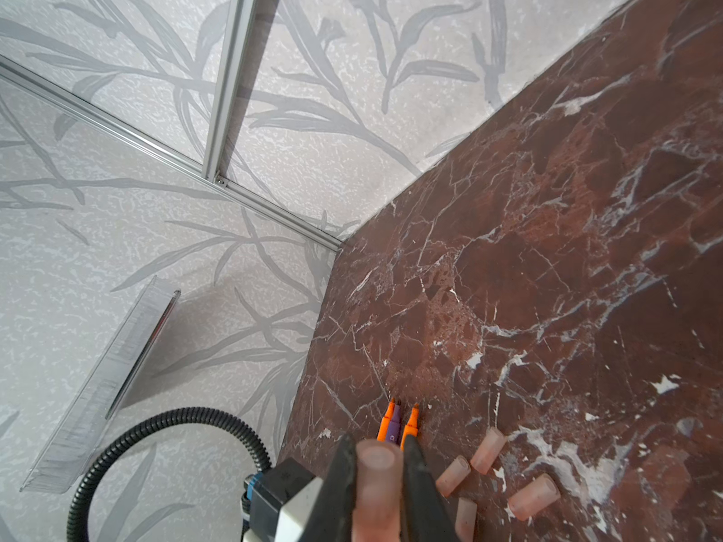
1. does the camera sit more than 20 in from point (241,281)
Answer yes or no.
Yes.
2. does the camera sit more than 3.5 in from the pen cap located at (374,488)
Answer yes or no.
No.
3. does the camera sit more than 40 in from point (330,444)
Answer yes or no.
No.
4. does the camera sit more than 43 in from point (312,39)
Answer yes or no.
No.
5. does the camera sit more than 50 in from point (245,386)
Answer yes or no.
No.
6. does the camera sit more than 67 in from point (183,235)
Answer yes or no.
No.
